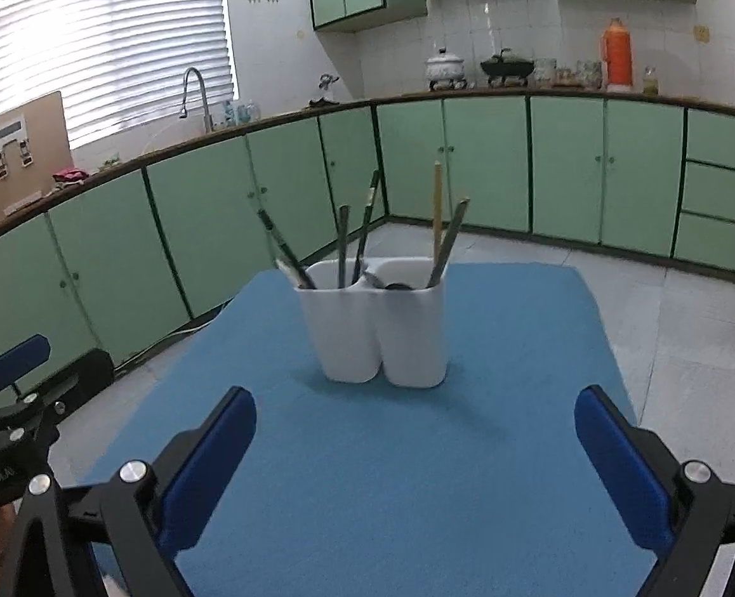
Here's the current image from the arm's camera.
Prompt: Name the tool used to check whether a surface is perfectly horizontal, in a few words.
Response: A spirit level

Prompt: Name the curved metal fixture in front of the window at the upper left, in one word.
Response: Faucet

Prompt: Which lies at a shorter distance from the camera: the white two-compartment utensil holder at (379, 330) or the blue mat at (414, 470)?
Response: The blue mat.

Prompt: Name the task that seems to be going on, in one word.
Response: Organizing

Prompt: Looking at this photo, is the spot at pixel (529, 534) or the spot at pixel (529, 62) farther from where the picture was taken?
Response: The spot at pixel (529, 62).

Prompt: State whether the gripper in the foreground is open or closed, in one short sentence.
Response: The gripper is open.

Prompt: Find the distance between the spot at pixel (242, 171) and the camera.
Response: 1.59 meters.

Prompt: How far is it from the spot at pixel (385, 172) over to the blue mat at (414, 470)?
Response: 2.14 meters.

